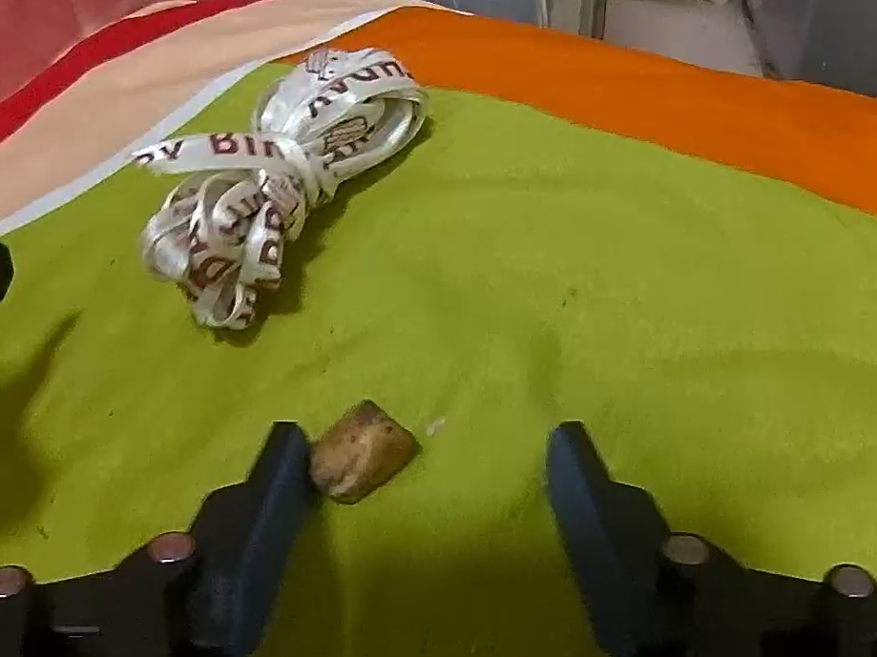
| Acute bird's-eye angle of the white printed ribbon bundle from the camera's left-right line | 59 deg |
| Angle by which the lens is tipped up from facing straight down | 33 deg |
